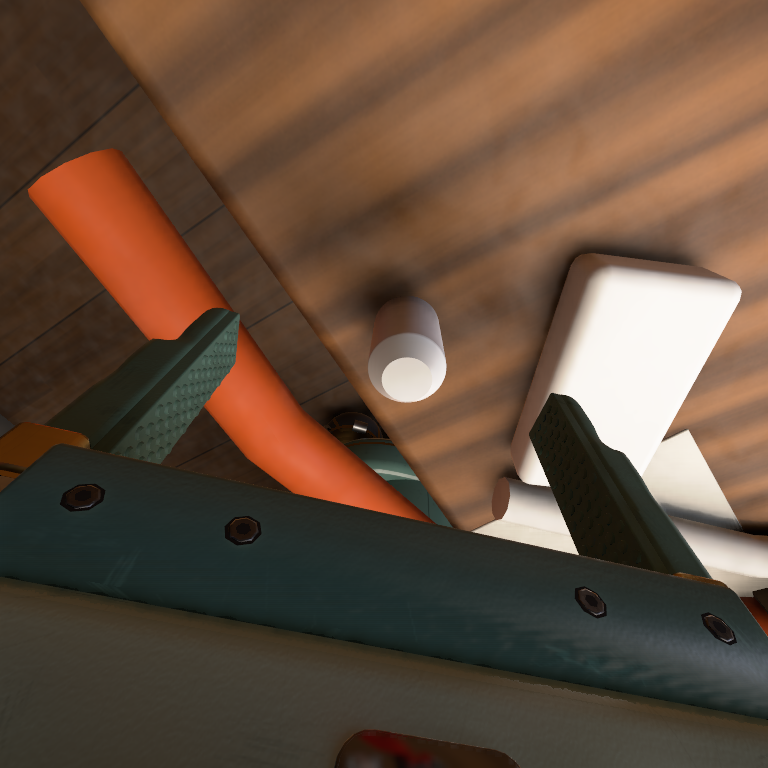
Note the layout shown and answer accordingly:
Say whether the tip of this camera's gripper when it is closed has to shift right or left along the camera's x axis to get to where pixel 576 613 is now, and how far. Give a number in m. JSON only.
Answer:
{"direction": "right", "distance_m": 0.023}

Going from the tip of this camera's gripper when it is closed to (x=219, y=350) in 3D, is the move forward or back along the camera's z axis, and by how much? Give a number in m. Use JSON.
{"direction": "back", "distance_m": 0.024}

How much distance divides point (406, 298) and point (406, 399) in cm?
6.2

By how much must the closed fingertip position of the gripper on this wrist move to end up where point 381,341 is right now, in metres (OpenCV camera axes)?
(-0.005, -0.016, 0.036)

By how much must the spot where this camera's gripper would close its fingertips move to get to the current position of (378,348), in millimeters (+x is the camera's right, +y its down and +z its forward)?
(-6, -13, 36)

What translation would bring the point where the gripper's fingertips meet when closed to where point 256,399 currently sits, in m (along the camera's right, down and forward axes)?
(-0.072, 0.011, 0.078)

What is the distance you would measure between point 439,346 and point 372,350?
30 mm

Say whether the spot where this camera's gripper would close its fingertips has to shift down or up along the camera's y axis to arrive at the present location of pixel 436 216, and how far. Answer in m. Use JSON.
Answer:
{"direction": "up", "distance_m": 0.079}

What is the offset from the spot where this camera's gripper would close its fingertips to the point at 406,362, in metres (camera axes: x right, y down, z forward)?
(0.006, -0.007, 0.029)

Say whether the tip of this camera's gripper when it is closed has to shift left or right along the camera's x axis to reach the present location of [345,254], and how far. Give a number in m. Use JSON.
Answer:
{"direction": "left", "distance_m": 0.023}

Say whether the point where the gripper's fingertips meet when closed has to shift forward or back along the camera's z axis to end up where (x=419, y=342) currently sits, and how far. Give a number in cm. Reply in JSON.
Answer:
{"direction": "forward", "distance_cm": 3.2}

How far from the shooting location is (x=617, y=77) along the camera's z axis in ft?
0.58

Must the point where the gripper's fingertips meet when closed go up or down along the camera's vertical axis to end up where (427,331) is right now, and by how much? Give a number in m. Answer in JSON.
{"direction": "up", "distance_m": 0.021}

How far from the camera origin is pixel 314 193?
0.674ft

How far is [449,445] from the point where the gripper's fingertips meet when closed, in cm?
13.8

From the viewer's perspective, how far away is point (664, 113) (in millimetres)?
184

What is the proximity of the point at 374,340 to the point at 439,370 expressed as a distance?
3.4 centimetres

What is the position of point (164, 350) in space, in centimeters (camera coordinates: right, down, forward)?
(-5.7, -0.9, 11.0)

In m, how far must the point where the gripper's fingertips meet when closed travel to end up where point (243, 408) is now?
0.11

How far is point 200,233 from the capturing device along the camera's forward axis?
92.1 centimetres
